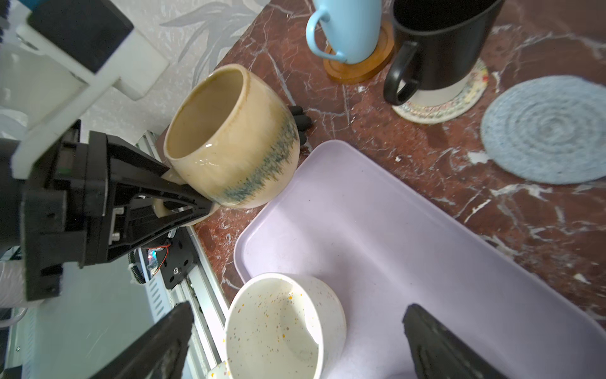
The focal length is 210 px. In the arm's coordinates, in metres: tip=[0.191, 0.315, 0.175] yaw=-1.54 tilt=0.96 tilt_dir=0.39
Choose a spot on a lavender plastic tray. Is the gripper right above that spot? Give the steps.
Lavender plastic tray: pixel (393, 230)
Where the gripper would land: (361, 298)
Error right in the picture ≈ 0.044 m
Error up in the picture ≈ 0.065 m
Picture right, in the arm's axes = (cos(yaw), sin(yaw)) = (cos(-1.54), sin(-1.54)) = (0.031, -1.000)
Picture up, in the arm's axes = (-sin(yaw), cos(yaw)) = (1.000, 0.031)
Move = error right × picture right + error up × picture up = 0.044 × (0.031, -1.000) + 0.065 × (1.000, 0.031) = (0.066, -0.042) m
Goal = tip + move = (0.191, 0.315) + (0.066, -0.042) = (0.257, 0.273) m
Distance to move = √(0.066² + (-0.042)²) = 0.078 m
Lined up (within 0.02 m)? 0.078 ≥ 0.02, so no
